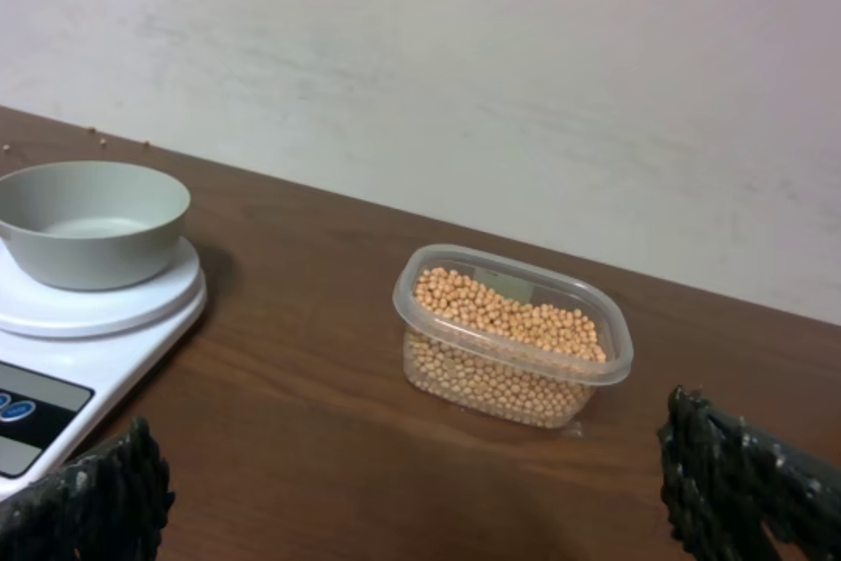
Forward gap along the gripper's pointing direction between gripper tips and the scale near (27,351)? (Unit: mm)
170 mm
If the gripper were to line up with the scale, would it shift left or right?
Left
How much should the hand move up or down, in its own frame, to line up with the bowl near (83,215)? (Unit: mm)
Down: 42 mm
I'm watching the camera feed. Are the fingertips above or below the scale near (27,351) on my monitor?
Below
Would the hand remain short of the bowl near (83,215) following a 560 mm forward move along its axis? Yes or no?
No
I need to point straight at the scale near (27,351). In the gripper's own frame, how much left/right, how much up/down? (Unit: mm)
Left: 214 mm / down: 86 mm
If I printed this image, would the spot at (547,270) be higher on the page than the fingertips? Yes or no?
Yes
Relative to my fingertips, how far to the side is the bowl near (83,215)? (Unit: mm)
Left: 238 mm
